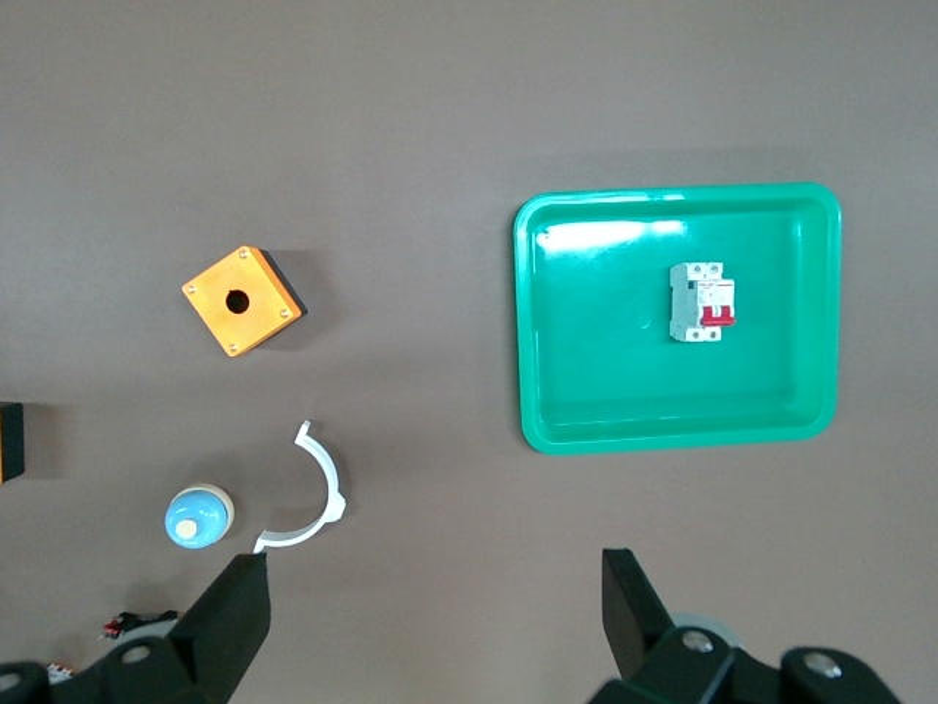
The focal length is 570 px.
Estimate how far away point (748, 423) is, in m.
0.603
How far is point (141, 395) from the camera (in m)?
0.586
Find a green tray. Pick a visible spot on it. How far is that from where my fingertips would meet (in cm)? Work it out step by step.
Where the fingertips would meet: at (435, 560), depth ≈ 16.4 cm
Green tray: at (610, 385), depth ≈ 60.7 cm
Forward = object depth - fingertip depth = 60.7 - 16.4 = 44.3 cm
Right of the fingertips ≈ 15.8 cm
Down from the fingertips ≈ -2.7 cm
Distance = sqrt(forward^2 + right^2 + down^2) = sqrt(44.3^2 + 15.8^2 + (-2.7)^2) = 47.1 cm
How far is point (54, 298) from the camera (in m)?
0.570
